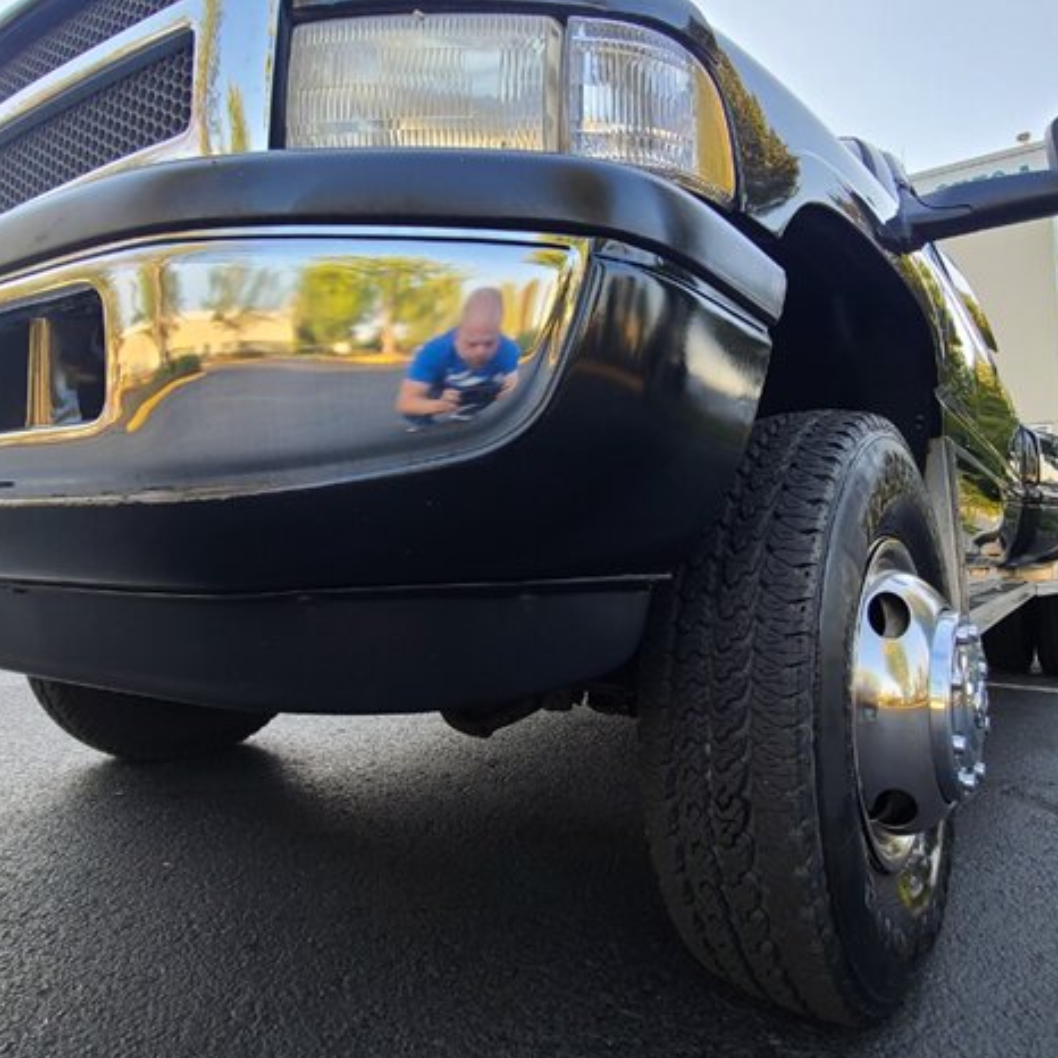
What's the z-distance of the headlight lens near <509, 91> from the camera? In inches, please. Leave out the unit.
48.3

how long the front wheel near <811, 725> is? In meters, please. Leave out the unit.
0.743

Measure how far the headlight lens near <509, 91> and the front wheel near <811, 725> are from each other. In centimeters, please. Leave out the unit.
80.8

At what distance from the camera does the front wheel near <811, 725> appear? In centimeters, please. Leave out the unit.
132.4

